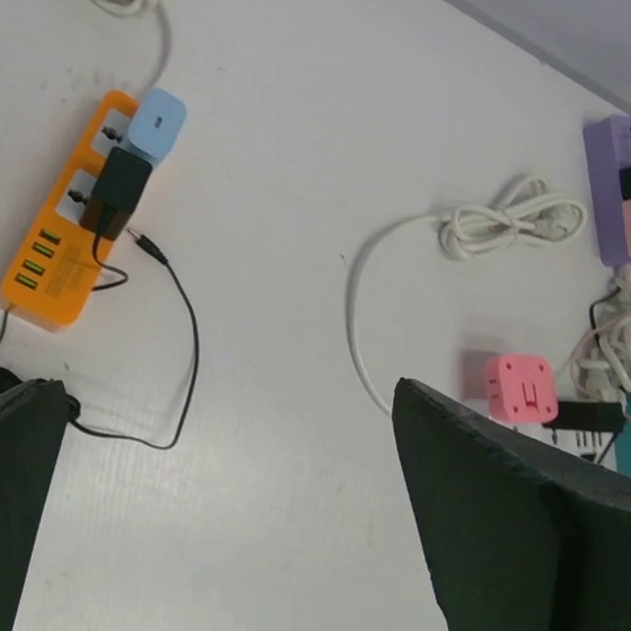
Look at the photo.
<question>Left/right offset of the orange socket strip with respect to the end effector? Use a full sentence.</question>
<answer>The left/right gap between the gripper fingers and the orange socket strip measures 10.8 cm to the left.</answer>
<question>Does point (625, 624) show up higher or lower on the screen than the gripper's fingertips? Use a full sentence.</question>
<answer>Point (625, 624) is lower in the shot.</answer>
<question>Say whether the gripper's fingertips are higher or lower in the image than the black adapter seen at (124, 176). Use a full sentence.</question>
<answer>In the image, the gripper's fingertips appear lower than the black adapter seen at (124, 176).</answer>
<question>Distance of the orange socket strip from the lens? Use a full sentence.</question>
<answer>The orange socket strip has a depth from the camera of 34.4 cm.</answer>
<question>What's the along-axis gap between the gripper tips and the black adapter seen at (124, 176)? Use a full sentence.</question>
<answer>Along the gripper's pointing direction, the black adapter seen at (124, 176) lies ahead of the fingertips by 18.2 cm.</answer>
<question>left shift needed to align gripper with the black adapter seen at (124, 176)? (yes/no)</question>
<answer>yes</answer>
